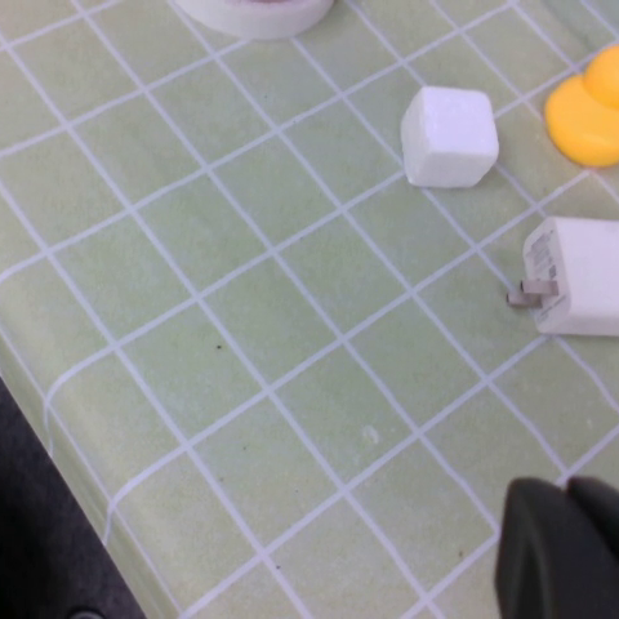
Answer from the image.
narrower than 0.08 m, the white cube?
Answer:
yes
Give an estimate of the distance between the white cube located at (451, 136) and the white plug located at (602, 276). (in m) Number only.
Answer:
0.086
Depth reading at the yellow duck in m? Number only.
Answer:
0.363
